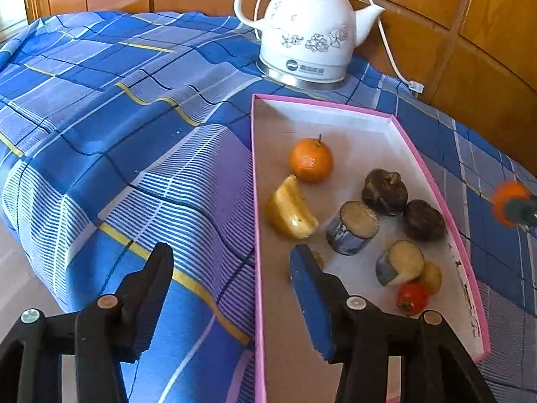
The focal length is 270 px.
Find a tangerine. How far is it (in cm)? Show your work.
Pixel: (310, 157)
Opposite edges: (301, 140), (321, 181)
Apparent size = √((321 - 301)² + (181 - 140)²) = 46 px
Actual size ≈ 4.0 cm
Depth = focal length · actual size / apparent size = 270 · 4.0 / 46 = 23.5 cm
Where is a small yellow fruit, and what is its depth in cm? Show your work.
Pixel: (290, 215)
Opposite edges: (269, 220), (306, 202)
Apparent size = √((306 - 269)² + (220 - 202)²) = 41 px
Actual size ≈ 3.1 cm
Depth = focal length · actual size / apparent size = 270 · 3.1 / 41 = 20.4 cm
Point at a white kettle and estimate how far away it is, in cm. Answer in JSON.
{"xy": [310, 26], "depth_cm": 31.9}
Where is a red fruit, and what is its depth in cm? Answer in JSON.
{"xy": [411, 299], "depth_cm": 14.6}
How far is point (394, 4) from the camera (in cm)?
37.1
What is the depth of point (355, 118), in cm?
30.2
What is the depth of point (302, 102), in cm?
29.8
